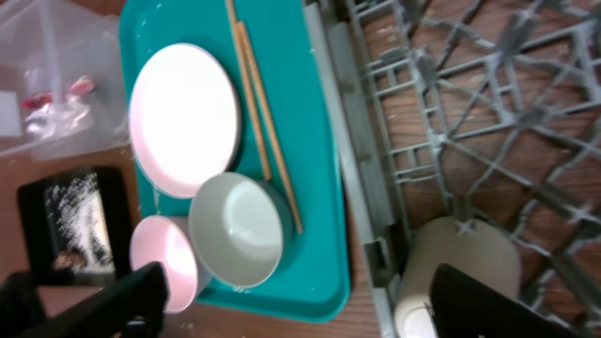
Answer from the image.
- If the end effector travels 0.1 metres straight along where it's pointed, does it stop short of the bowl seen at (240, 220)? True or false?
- True.
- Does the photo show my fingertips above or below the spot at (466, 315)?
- Above.
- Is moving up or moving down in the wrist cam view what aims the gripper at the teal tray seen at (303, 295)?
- Down.
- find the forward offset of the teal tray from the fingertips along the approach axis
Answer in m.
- Approx. 0.175 metres.
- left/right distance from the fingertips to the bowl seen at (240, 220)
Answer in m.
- 0.069 metres to the left.
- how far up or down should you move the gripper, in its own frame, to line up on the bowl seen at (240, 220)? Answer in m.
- 0.136 metres down.
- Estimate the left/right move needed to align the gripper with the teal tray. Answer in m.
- 0.005 metres to the right.
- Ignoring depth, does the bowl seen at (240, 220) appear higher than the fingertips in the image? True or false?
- True.
